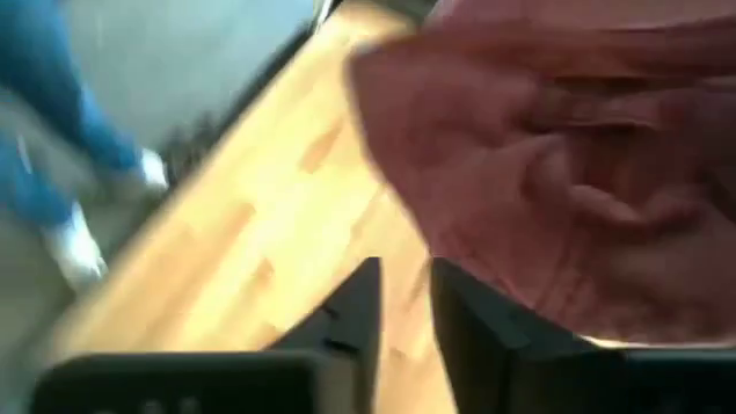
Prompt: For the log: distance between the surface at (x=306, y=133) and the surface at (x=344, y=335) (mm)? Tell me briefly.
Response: They're about 496 mm apart.

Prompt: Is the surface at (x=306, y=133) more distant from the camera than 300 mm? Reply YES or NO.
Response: YES

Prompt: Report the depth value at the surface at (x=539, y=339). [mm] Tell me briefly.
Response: It's about 61 mm away.

